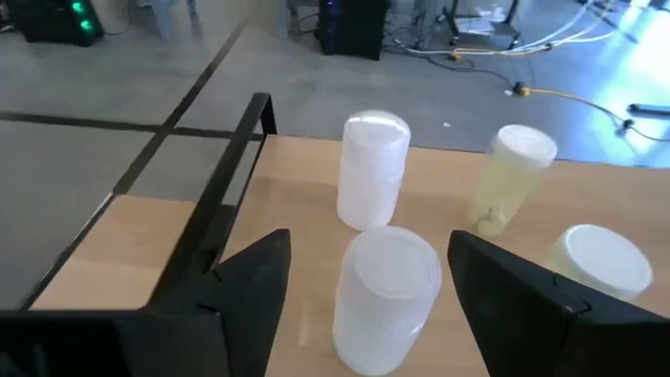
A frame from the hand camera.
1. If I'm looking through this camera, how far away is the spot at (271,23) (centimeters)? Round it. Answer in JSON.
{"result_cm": 307}
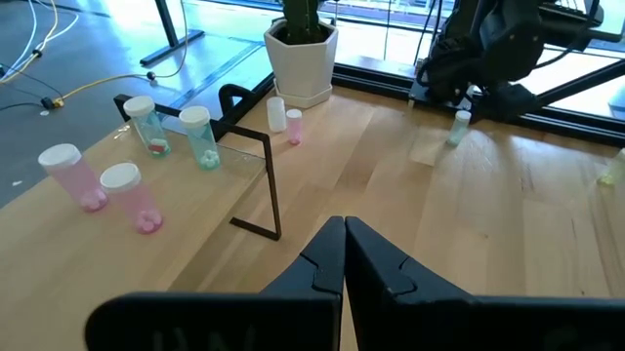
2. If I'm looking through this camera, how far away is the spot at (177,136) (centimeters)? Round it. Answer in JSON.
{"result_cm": 37}
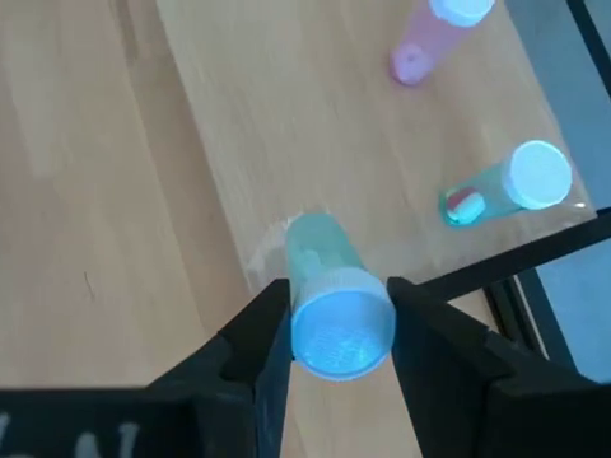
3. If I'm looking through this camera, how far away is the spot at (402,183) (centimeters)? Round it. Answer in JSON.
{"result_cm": 22}
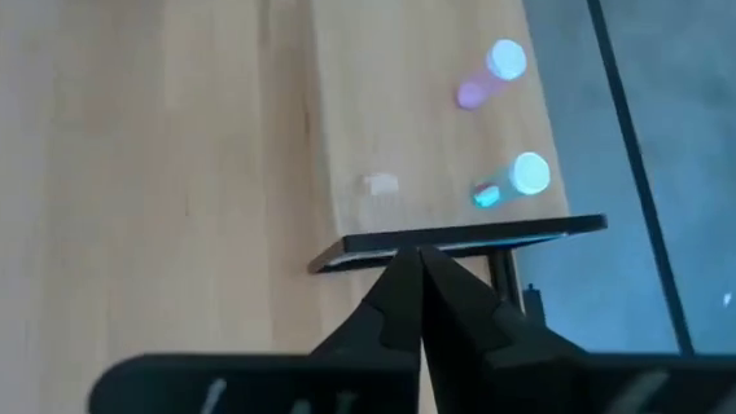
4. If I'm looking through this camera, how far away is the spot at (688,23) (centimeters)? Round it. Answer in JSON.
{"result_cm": 201}
